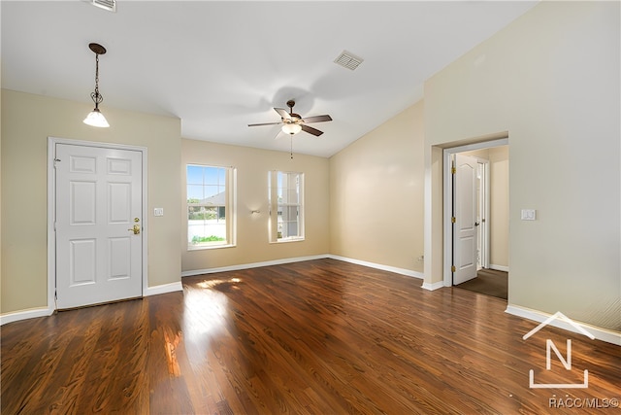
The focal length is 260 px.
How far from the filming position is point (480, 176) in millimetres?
5469

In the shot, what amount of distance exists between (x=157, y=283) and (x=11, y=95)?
295 centimetres

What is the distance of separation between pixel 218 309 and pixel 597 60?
5.05m

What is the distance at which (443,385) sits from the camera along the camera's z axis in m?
1.89

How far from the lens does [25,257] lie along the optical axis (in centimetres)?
316

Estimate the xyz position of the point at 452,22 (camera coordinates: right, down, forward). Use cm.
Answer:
(169, -219, 305)

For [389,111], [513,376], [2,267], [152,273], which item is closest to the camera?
[513,376]

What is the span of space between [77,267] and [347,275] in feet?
13.9

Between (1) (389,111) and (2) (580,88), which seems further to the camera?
(1) (389,111)

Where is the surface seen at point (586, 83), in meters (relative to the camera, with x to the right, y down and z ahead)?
(2.88, -1.29, 2.68)

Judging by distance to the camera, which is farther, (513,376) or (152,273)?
(152,273)

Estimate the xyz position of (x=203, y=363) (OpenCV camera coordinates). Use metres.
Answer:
(-0.91, 1.32, 2.18)

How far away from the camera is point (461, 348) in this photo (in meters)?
2.39

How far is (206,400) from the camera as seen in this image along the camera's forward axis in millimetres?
1745

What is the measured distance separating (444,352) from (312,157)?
5.26 metres

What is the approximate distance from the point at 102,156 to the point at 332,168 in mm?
4838

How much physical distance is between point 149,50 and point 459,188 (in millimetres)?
4733

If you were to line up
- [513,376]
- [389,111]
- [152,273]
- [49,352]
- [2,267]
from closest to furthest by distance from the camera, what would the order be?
[513,376], [49,352], [2,267], [152,273], [389,111]

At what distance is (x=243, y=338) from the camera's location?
2586mm

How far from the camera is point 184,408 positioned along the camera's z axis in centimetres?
168

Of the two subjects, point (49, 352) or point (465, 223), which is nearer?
point (49, 352)

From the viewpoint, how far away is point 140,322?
3031mm

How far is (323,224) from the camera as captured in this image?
695cm
